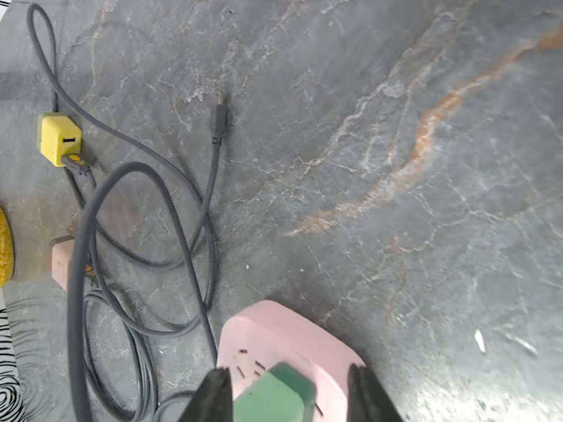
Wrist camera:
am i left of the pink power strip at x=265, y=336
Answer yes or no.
No
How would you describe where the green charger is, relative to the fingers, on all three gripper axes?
Left: 0.007 m, down: 0.078 m, forward: 0.047 m
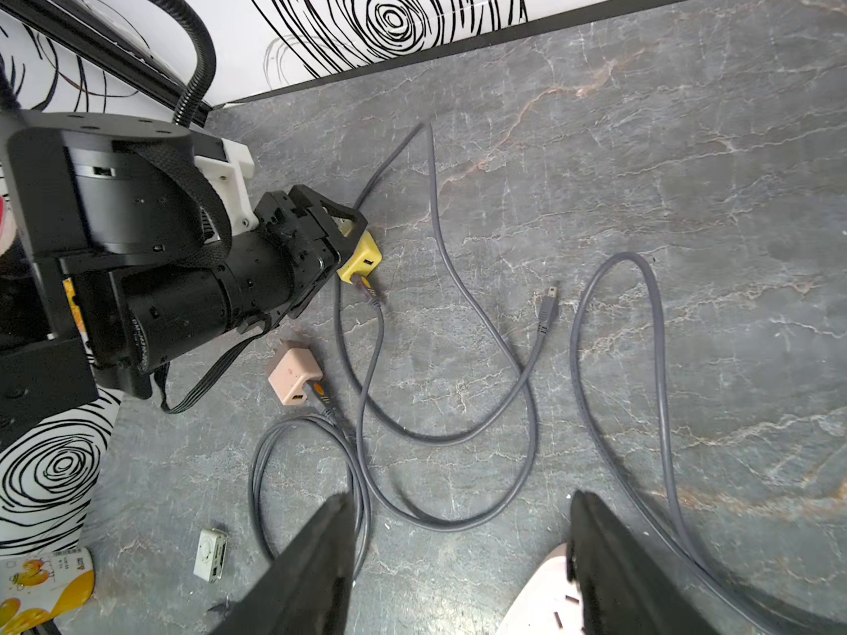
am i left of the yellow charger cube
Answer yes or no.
No
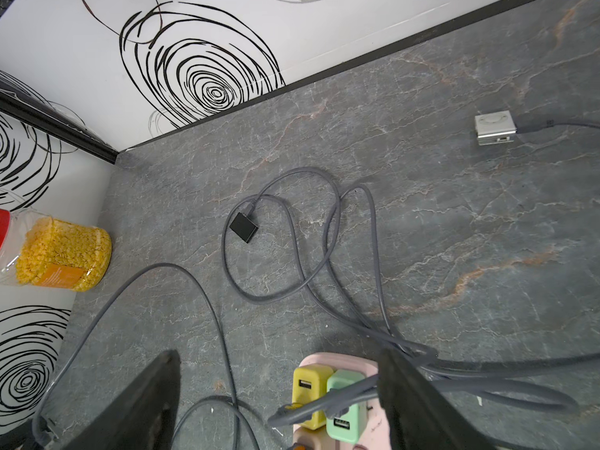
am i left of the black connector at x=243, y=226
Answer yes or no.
No
